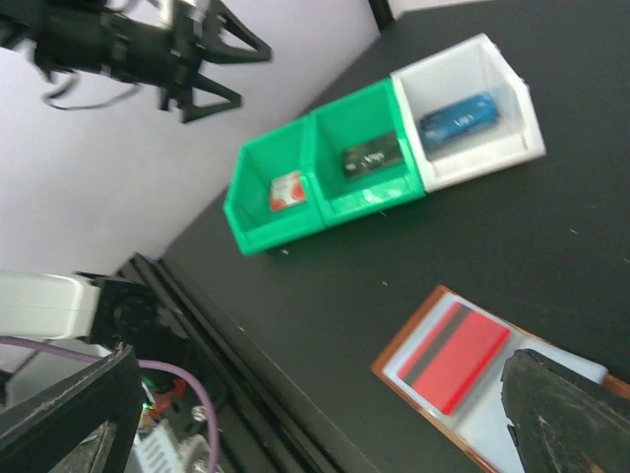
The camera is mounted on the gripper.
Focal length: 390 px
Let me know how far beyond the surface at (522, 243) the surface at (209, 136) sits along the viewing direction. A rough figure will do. 14 inches
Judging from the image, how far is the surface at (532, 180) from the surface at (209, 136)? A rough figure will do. 21 inches
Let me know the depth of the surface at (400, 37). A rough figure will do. 30 inches
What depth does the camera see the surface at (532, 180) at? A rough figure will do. 16 inches
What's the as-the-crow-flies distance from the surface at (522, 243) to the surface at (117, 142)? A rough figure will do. 24 inches
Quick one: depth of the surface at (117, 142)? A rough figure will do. 25 inches
